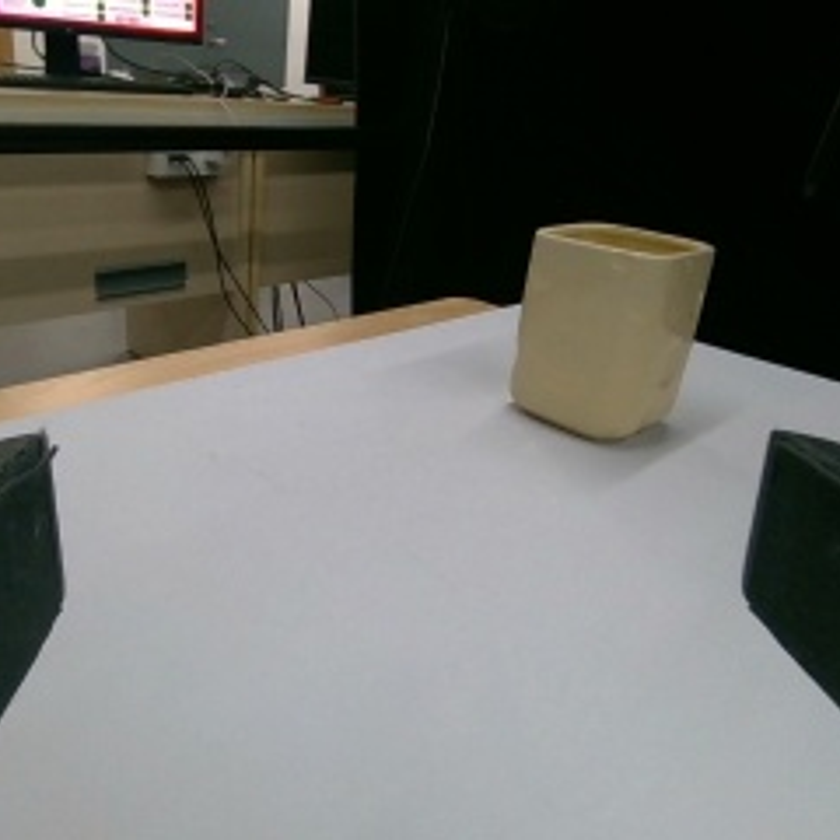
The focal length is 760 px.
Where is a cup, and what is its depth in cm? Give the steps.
Pixel: (610, 327)
Endpoints: (522, 315), (690, 348)
Apparent span = √((690 - 522)² + (348 - 315)²) = 171 px
Physical span ≈ 9.6 cm
Depth = focal length × physical span / apparent span = 760 × 9.6 / 171 = 42.7 cm
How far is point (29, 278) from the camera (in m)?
1.446
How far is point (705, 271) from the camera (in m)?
0.420
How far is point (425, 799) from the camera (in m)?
0.211
